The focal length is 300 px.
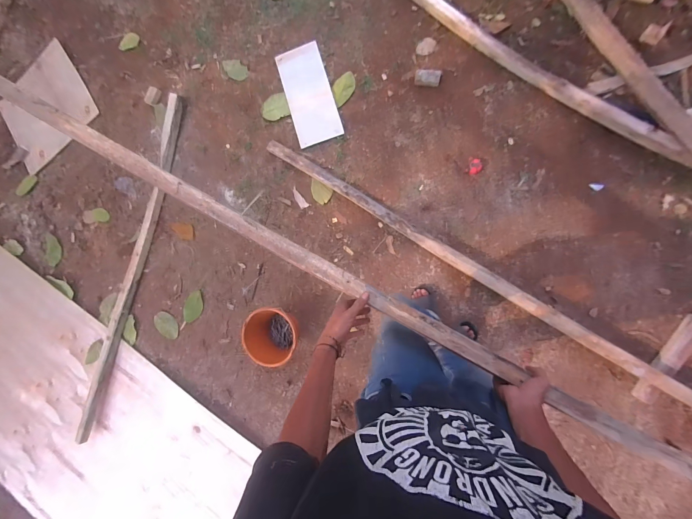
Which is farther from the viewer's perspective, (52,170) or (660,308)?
(52,170)

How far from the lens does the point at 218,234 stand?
1528mm

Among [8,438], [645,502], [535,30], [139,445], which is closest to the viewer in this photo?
[645,502]

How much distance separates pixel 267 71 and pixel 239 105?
0.711 ft

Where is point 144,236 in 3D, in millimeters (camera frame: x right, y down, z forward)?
(-1065, -123, 1588)

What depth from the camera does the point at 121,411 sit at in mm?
1622

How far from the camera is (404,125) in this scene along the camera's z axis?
4.516 feet

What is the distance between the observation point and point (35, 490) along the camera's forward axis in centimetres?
175.3

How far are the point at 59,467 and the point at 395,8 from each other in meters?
3.059

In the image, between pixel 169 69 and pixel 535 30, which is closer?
pixel 535 30

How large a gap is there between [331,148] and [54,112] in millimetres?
973

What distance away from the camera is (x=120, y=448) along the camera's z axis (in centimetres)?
163.2

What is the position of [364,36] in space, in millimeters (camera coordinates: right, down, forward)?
(87, -1059, 1428)

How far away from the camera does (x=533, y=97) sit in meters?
1.246

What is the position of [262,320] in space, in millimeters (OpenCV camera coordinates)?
(-374, 273, 1351)

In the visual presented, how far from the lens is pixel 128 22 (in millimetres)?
1655

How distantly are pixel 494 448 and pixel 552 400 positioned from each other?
347 mm

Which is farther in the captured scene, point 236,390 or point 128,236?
point 128,236

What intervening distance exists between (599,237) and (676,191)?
12.19 inches

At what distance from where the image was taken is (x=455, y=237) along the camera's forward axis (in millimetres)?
1325

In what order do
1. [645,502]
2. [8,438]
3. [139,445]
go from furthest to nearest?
[8,438], [139,445], [645,502]

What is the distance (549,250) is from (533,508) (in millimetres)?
1216

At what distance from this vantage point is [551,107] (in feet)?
4.024
